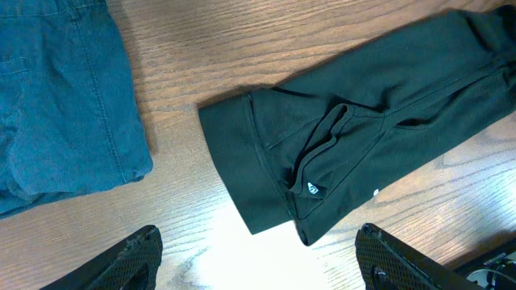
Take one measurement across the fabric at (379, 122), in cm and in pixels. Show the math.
Actual span ≈ 21.0 cm
Endpoints: (351, 51), (401, 176)
Span in pixels = √((401 − 351)² + (176 − 51)²) = 135 px
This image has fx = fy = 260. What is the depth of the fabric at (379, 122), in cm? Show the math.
Depth = focal length × actual span / span in pixels = 260 × 21.0 / 135 = 40.4 cm
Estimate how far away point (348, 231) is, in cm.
40.2
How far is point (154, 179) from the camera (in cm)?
35.5
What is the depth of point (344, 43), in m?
0.405
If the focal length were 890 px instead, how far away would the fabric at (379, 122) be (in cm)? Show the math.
Depth = focal length × actual span / span in pixels = 890 × 21.0 / 135 = 138.4 cm
